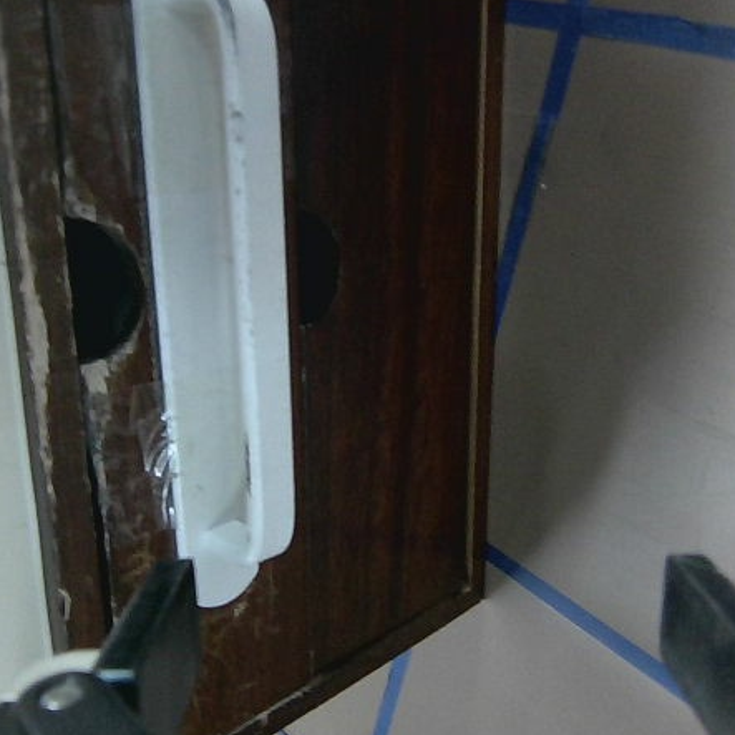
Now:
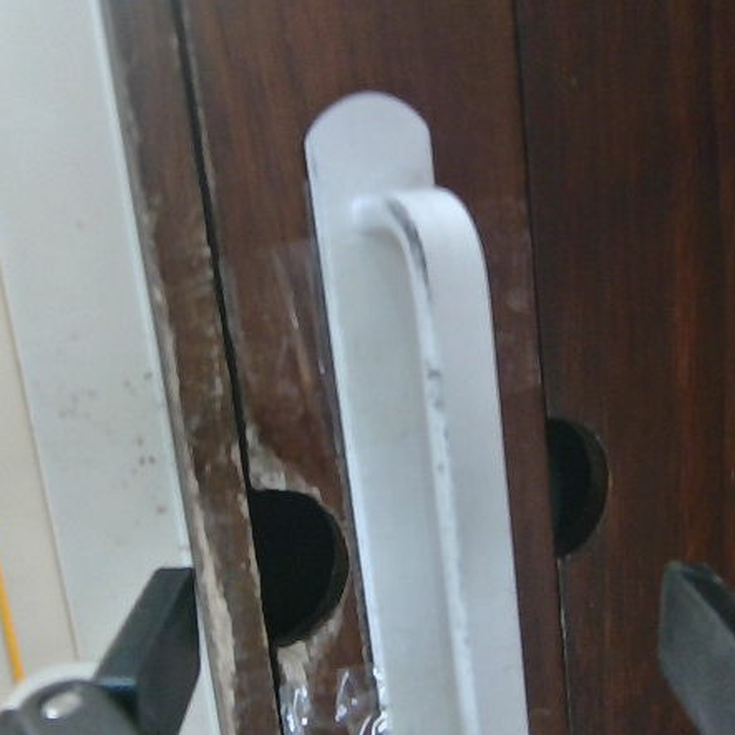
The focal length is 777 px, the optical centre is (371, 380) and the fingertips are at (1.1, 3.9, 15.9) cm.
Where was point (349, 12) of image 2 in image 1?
out of view
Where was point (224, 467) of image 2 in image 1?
[46, 188]
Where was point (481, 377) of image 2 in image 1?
[271, 125]
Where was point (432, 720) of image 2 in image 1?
[208, 432]
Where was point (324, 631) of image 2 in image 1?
[122, 351]
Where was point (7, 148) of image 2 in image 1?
out of view
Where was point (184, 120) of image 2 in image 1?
out of view
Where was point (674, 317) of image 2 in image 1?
[389, 150]
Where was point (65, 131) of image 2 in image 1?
out of view
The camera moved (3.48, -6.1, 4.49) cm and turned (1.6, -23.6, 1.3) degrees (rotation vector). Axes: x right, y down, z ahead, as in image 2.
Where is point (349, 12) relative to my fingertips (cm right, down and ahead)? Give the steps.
In image 1: out of view, so can't triangulate
Depth ≈ 17.0 cm
Right of the camera = (x - centre x) * depth / focal length = (349 - 371) * 17.0 / 777 = -0.5 cm
Down from the camera = (y - centre y) * depth / focal length = (12 - 380) * 17.0 / 777 = -8.1 cm
Offset = (right, down, depth) - fingertips = (-0.5, -8.1, 17.0) - (1.1, 3.9, 15.9) = (-1.6, -12.0, 1.1) cm
Would closing now pinch that exact spot? no
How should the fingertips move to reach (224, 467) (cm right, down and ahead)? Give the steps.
In image 1: (46, 188)
Lens distortion: small
With the camera's turn undone = (46, 188) rotated by (-1.6, 23.6, -1.3) degrees = (380, 228)
Shift in y = 228 - 467 = -239 px
Pixels from centre = 228 - 380 = -152 px
Depth = (focal length * move down - pixels from centre * move ahead) / shift = (777 * (-6.1) - (-152) * 4.49) / (-239) = (-4739.7 - (-682.48)) / (-239) = -4057.22 / (-239) = 17.0 cm
Right of the camera = (x - centre x) * depth / focal length = (224 - 371) * 17.0 / 777 = -3.2 cm
Down from the camera = (y - centre y) * depth / focal length = (467 - 380) * 17.0 / 777 = 1.9 cm
Offset = (right, down, depth) - fingertips = (-3.2, 1.9, 17.0) - (1.1, 3.9, 15.9) = (-4.3, -2.0, 1.1) cm
Would closing now pinch that exact spot? maybe
